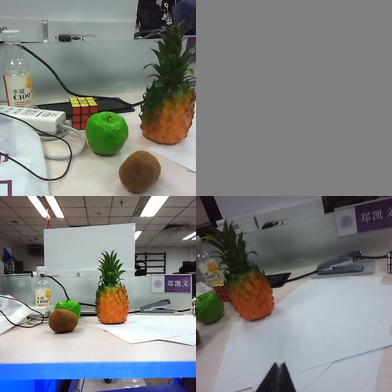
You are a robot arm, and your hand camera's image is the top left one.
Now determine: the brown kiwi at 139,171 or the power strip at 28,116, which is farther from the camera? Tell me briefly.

The power strip is the more distant one.

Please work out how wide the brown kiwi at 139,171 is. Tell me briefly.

Somewhere near 0.062 meters.

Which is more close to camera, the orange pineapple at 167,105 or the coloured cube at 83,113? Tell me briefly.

The closer one is the orange pineapple.

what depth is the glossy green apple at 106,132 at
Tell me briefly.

0.398 meters from the camera.

